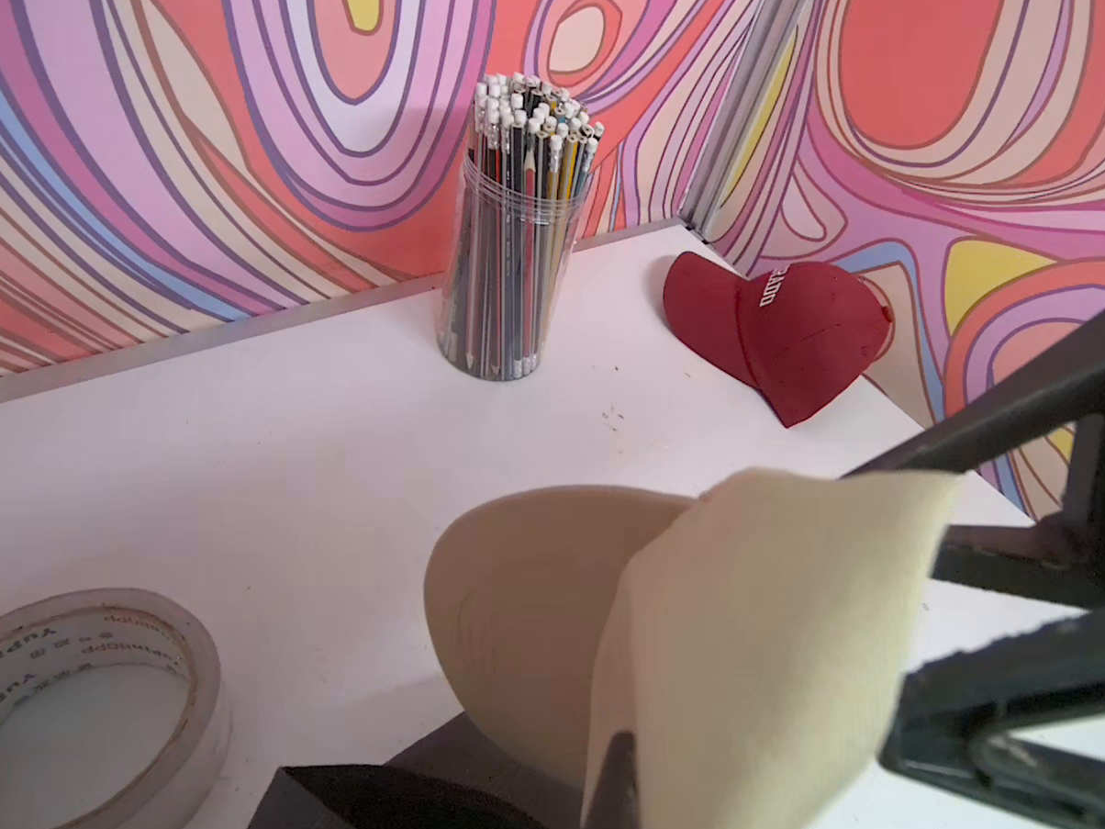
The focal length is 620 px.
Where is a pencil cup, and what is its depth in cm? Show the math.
Position in the image: (519, 230)
Endpoints: (450, 263), (557, 290)
Apparent size = √((557 − 450)² + (290 − 263)²) = 110 px
True size ≈ 7.6 cm
Depth = focal length × true size / apparent size = 620 × 7.6 / 110 = 42.8 cm
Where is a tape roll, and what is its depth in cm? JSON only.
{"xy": [97, 628], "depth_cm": 26.3}
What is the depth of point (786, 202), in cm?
75.7
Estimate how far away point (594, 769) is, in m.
0.10
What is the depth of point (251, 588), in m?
0.33
